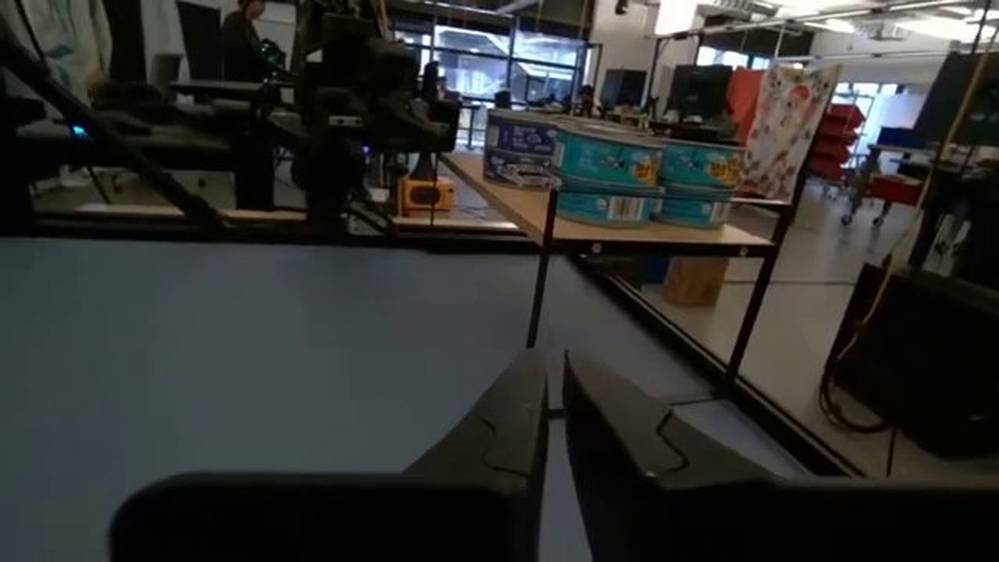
Right now, the blue-labelled tin at 698,164 is thirty-four centimetres from the gripper tips.
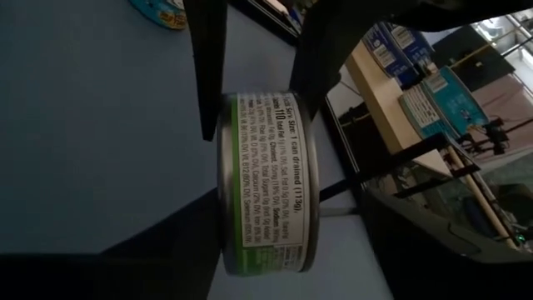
Right now, the teal-labelled tin at 454,101 is twenty-nine centimetres from the gripper tips.
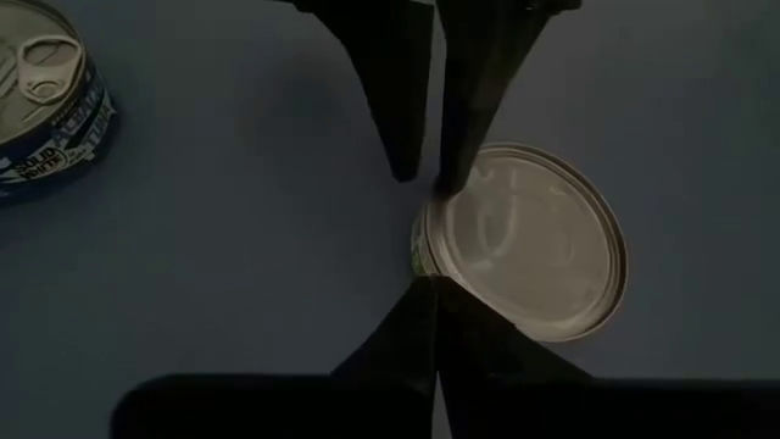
Right now, the tin at 524,239 is seven centimetres from the gripper tips.
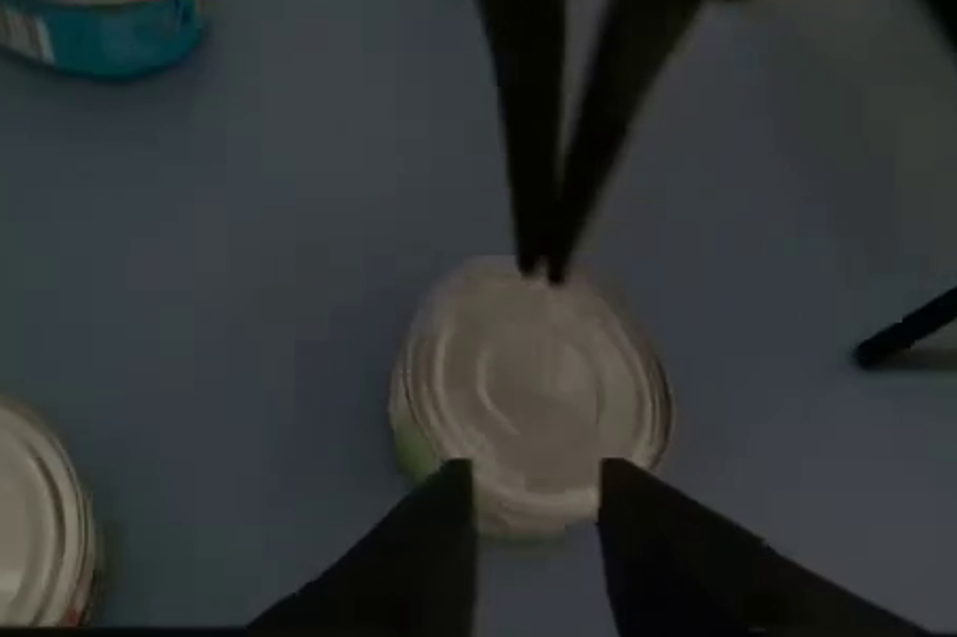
Right now, the teal-labelled tin at 110,36 is twenty-three centimetres from the gripper tips.
